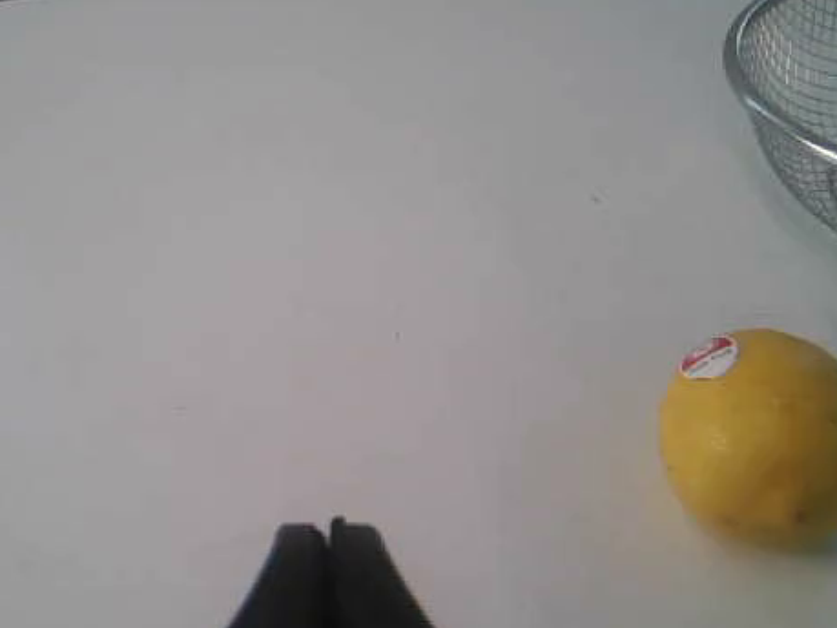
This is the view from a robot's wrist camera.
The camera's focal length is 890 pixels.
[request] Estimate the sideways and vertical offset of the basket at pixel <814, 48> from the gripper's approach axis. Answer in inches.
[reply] Move the gripper 8.8 in right and 2.2 in up.
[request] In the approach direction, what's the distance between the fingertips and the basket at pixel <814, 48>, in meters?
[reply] About 0.332 m.
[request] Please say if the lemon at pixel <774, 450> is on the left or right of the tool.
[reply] I'd say right.
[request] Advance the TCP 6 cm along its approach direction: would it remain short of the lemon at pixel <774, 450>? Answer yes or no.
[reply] Yes.
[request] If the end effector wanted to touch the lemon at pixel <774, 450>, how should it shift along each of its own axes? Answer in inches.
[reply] The TCP reaches the lemon at pixel <774, 450> after a tool-frame translation of 4.7 in right, 1.5 in down and 4.6 in forward.
